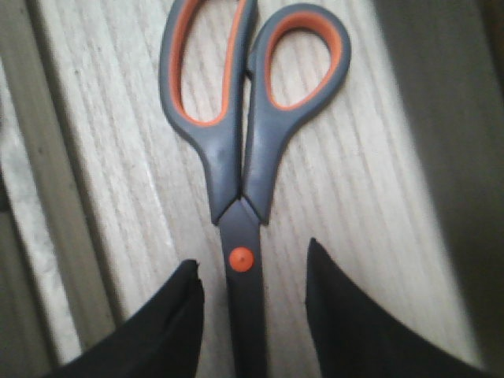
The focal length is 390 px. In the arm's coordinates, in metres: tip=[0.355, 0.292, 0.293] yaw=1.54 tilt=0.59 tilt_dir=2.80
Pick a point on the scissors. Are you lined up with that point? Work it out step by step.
Scissors: at (240, 190)
Going straight down, the gripper lands at: (238, 279)
Error right in the picture ~ 0.001 m
Error up in the picture ~ 0.035 m
Picture right, in the arm's axes = (cos(yaw), sin(yaw)) = (cos(1.54), sin(1.54)) = (0.031, 1.000)
Picture up, in the arm's axes = (-sin(yaw), cos(yaw)) = (-1.000, 0.031)
Move = error right * picture right + error up * picture up = 0.001 * (0.031, 1.000) + 0.035 * (-1.000, 0.031) = (-0.035, 0.002) m
Target = tip + move = (0.355, 0.292) + (-0.035, 0.002) = (0.320, 0.294) m
Length of the move = sqrt((-0.035)**2 + 0.002**2) = 0.035 m
Lined up (within 0.02 m)? 0.035 >= 0.02, so no
